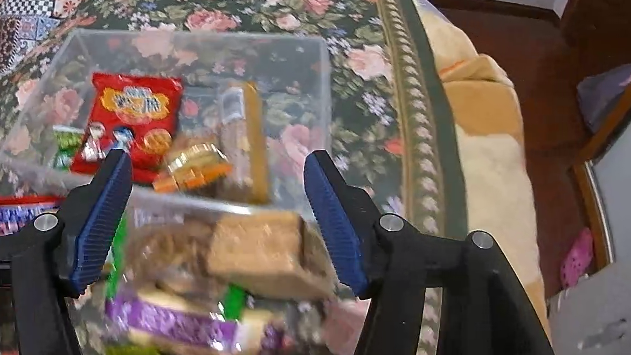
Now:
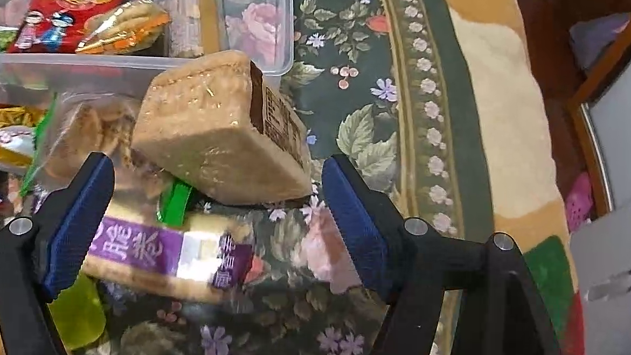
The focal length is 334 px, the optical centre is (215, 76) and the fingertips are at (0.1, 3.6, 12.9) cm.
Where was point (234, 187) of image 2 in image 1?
[276, 292]
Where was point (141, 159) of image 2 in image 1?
[211, 276]
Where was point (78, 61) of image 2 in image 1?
[156, 196]
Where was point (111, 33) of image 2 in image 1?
[182, 174]
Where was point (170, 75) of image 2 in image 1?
[237, 220]
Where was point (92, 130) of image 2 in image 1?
[167, 249]
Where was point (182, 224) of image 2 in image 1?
[237, 318]
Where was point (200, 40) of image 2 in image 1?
[250, 173]
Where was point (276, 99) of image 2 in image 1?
[314, 239]
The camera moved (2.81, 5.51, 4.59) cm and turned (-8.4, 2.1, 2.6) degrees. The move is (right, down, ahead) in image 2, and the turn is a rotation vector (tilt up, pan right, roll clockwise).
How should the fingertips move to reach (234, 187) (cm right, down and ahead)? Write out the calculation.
In image 1: (276, 292)
Lens distortion: too large to triangulate
Estimated depth ~ 14.5 cm
Right of the camera ~ 0.8 cm
Down from the camera ~ 5.0 cm
Offset = (right, down, depth) - fingertips = (0.8, 5.0, 14.5) - (0.1, 3.6, 12.9) = (0.7, 1.4, 1.6) cm
Between the fingers? maybe
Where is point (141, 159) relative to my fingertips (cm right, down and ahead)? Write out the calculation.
In image 1: (211, 276)
Lens distortion: noticeable, but triangulation still works here
Without the rotation = (211, 276) rotated by (8.4, -2.1, -2.6) degrees = (207, 215)
Disparity in x = 207 - 141 = 66 px
Pixels from centre = 207 - 215 = -8 px
Depth = (focal length * move right - pixels from centre * move ahead) / disparity = (334 * 2.81 - (-8) * 4.59) / 66 = (938.54 - (-36.72)) / 66 = 975.26 / 66 = 14.8 cm
Right of the camera ~ -3.4 cm
Down from the camera ~ 3.8 cm
Offset = (right, down, depth) - fingertips = (-3.4, 3.8, 14.8) - (0.1, 3.6, 12.9) = (-3.5, 0.2, 1.9) cm
Between the fingers? no
